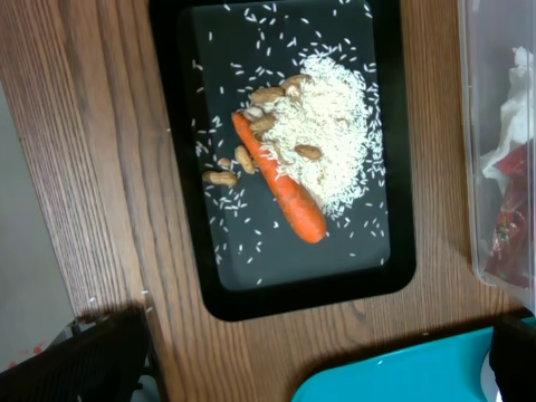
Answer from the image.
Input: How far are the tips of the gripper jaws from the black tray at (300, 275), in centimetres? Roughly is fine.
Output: About 25 centimetres.
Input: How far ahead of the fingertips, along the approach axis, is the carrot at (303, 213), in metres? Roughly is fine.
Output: About 0.20 metres.
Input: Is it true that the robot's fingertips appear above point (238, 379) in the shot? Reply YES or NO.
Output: YES.
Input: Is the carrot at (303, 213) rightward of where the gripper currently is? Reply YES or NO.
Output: NO.
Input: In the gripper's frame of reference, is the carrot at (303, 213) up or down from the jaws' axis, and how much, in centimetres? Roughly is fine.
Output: Down 7 centimetres.
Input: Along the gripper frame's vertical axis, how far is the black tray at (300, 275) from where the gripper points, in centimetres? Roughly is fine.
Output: Down 14 centimetres.
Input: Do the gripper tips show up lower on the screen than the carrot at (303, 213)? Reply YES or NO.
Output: YES.
